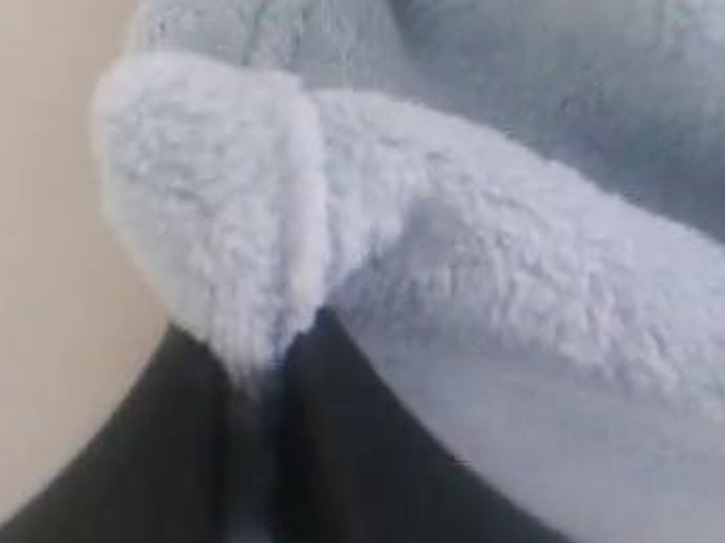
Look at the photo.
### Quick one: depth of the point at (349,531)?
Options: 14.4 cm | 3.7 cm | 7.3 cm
7.3 cm

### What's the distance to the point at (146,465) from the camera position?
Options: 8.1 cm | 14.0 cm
8.1 cm

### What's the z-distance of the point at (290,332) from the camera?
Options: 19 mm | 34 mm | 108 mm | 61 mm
108 mm

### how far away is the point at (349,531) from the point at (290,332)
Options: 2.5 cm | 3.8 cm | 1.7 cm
3.8 cm

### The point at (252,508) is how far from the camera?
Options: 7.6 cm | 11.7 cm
11.7 cm

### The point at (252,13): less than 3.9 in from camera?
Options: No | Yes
No

